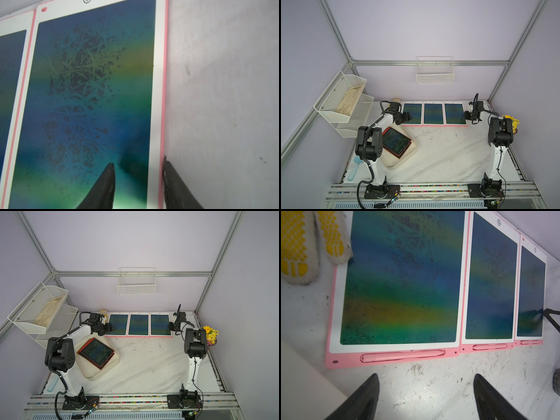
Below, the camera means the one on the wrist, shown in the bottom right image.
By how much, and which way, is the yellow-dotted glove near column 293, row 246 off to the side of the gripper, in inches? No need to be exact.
left: 5

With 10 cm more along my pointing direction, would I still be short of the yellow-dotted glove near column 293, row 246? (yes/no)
No.

